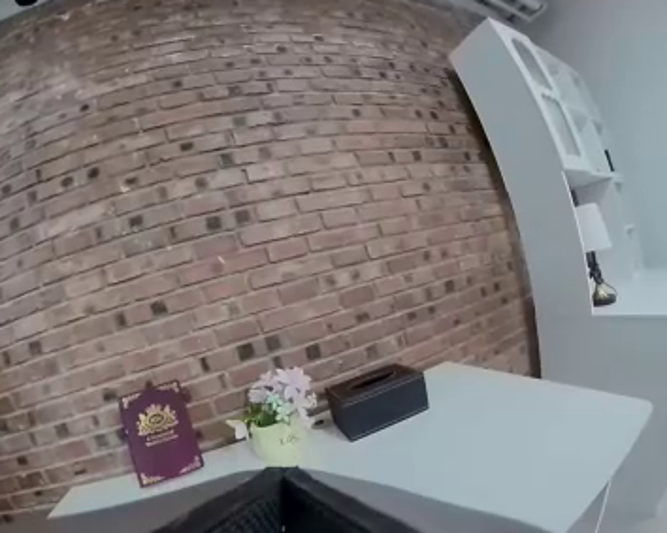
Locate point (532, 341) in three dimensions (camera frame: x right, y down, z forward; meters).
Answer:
(0.897, 0.292, 1.145)

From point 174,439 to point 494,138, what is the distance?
148.3 cm

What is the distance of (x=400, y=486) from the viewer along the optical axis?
0.358m

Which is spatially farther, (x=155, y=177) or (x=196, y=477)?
(x=155, y=177)

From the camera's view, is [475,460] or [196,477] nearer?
[475,460]

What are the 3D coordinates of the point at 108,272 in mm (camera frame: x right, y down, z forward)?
(-564, -10, 590)

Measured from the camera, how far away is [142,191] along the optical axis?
66.2 centimetres

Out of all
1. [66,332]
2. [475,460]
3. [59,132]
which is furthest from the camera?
[59,132]

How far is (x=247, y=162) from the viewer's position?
788 millimetres

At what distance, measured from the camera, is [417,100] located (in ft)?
3.609

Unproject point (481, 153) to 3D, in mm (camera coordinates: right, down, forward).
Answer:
(634, -496, 1190)

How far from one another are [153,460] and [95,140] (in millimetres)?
875

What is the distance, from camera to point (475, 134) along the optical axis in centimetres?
120.3

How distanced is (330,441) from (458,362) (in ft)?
2.011

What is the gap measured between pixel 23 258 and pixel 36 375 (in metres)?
0.322

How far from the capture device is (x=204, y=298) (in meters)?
0.673

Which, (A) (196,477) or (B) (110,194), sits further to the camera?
(B) (110,194)

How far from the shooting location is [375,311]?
85.4 cm

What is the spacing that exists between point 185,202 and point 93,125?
0.393 metres

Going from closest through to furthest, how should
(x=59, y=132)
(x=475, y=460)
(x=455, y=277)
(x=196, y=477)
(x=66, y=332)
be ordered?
(x=475, y=460)
(x=196, y=477)
(x=66, y=332)
(x=59, y=132)
(x=455, y=277)

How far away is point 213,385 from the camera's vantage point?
63.8 cm

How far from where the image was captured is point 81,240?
576 millimetres

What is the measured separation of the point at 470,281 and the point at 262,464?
0.917 meters
